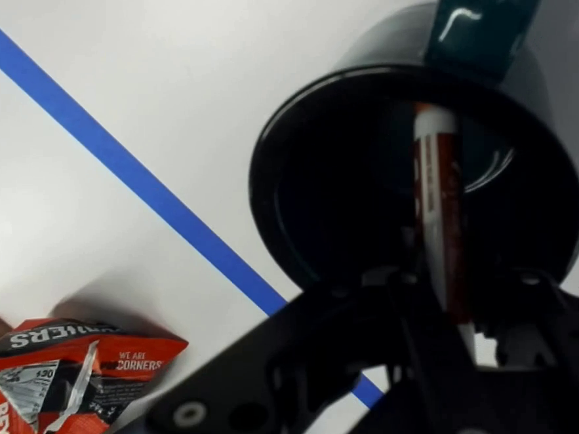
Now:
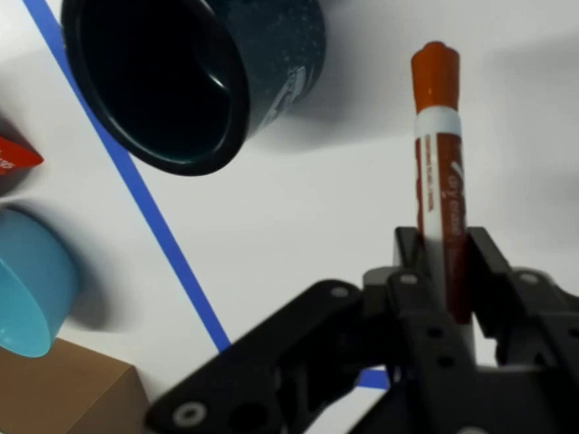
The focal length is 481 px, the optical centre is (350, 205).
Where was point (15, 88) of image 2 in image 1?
[139, 280]
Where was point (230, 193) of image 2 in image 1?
hidden
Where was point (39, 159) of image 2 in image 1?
[184, 344]
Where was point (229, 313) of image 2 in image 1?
out of view
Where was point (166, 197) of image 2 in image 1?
hidden
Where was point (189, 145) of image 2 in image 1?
hidden
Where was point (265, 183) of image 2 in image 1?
hidden
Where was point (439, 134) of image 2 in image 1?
moved
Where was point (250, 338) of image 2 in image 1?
on the gripper
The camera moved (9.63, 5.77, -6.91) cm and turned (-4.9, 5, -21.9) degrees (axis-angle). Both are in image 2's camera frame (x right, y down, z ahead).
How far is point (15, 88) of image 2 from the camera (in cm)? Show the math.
Same point in image 1: (139, 280)
Lens distortion: small
With the camera's turn undone = (139, 280) rotated by (4.9, -5, 21.9) degrees = (83, 146)
Shift in x = 83 - 15 = 68 px
Pixels from centre = 83 - 350 = -267 px
Depth = (focal length * move right - pixels from centre * move ahead) / shift = (481 * 9.63 - (-267) * (-6.91)) / 68 = (4632.03 - 1844.97) / 68 = 2787.06 / 68 = 41.0 cm
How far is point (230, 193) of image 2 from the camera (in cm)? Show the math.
Same point in image 1: hidden, so can't triangulate
Depth by eye ≈ 38.1 cm
